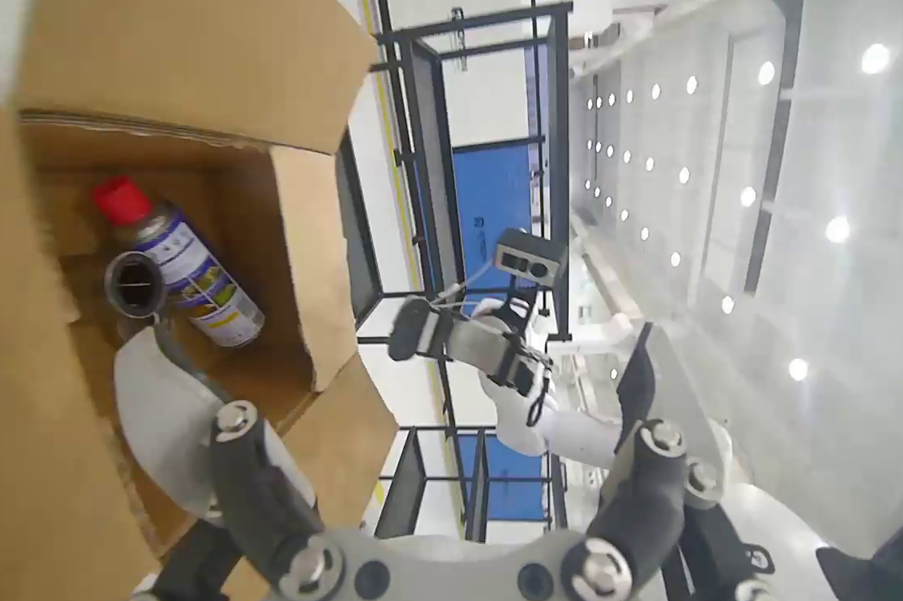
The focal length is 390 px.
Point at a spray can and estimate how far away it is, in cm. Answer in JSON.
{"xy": [198, 285], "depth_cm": 35.9}
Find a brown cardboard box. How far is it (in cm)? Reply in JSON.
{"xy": [183, 56], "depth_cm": 18.2}
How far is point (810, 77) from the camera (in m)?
3.755
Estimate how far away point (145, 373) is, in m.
0.073
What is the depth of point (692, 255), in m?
5.670
